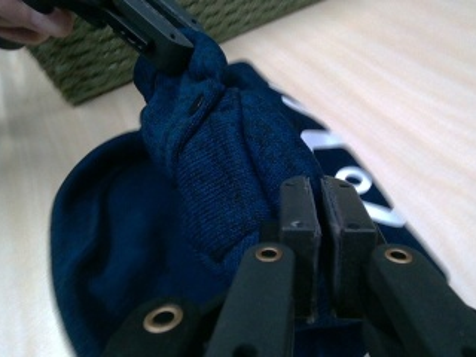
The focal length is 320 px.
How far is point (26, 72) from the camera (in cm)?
36.7
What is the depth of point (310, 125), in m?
0.262
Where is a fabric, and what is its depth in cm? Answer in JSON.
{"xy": [167, 198], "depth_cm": 21.8}
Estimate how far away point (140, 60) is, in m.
0.191
